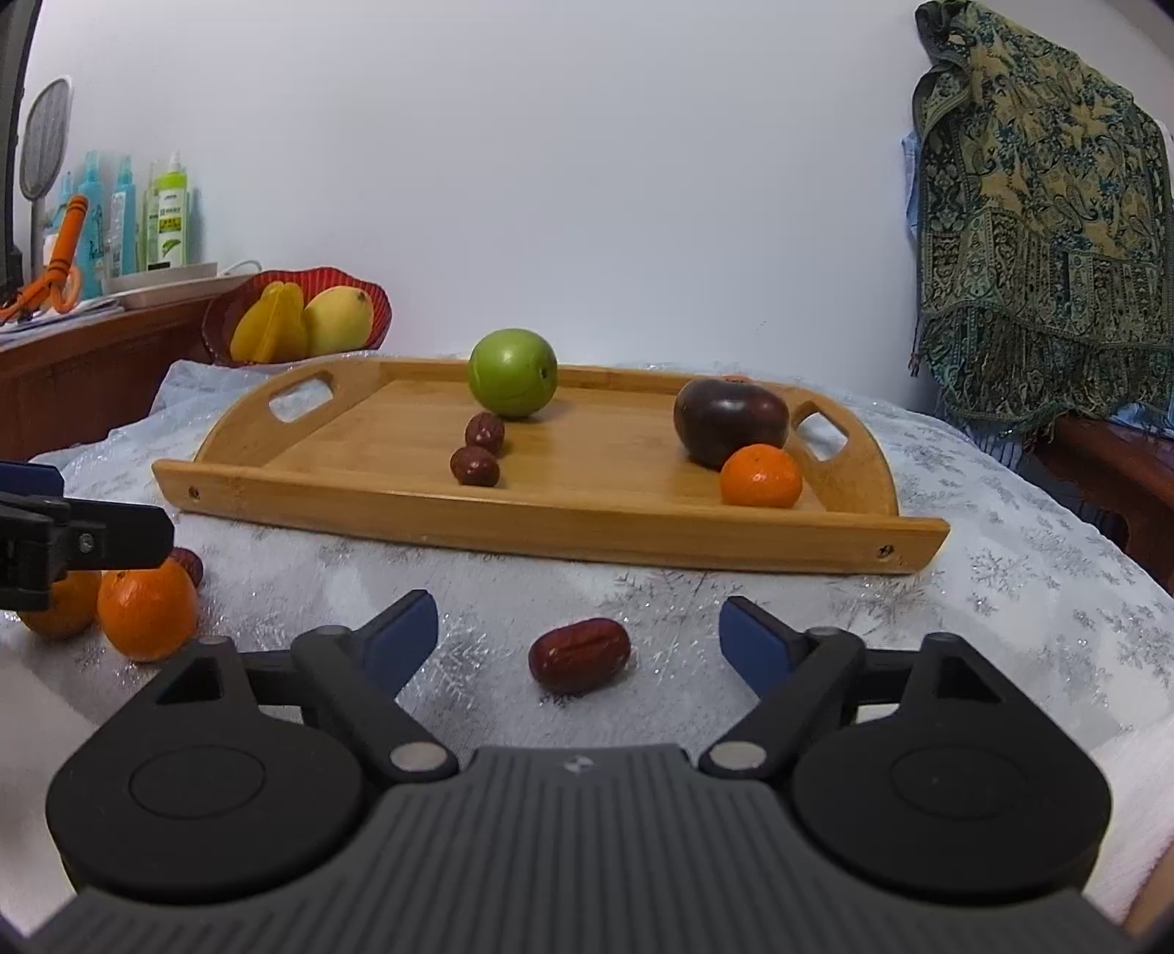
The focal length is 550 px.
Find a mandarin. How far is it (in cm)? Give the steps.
Location: (760, 475)
Endpoints: (719, 474), (803, 476)
Span in pixels = √((803 − 719)² + (476 − 474)²) = 84 px
Physical span ≈ 3.8 cm
Distance = focal length × physical span ÷ span in pixels = 550 × 3.8 ÷ 84 = 24.9 cm
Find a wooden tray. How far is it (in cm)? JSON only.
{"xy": [544, 525], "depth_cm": 21.3}
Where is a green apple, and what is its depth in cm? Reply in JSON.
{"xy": [514, 373], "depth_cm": 33.3}
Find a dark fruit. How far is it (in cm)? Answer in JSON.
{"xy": [731, 419], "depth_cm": 27.6}
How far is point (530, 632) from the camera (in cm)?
18.4
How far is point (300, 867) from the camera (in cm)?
3.6
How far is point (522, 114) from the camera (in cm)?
62.9
